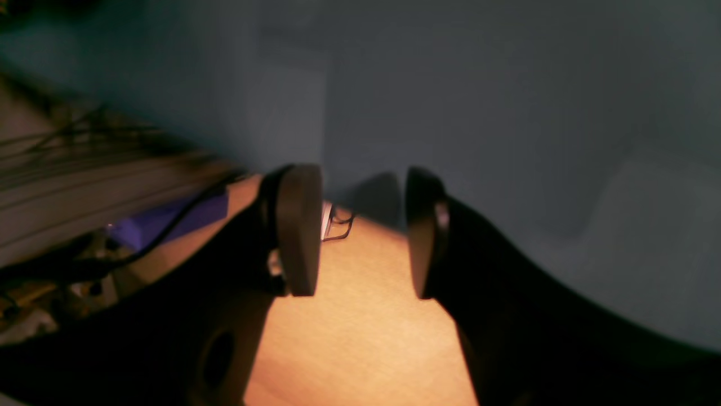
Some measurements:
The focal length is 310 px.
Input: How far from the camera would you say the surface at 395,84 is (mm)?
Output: 128
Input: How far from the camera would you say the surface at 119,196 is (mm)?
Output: 262
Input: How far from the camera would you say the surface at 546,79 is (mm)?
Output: 111
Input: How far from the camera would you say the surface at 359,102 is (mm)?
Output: 134
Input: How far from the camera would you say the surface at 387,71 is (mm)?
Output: 127
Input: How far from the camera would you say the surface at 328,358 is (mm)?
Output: 1034
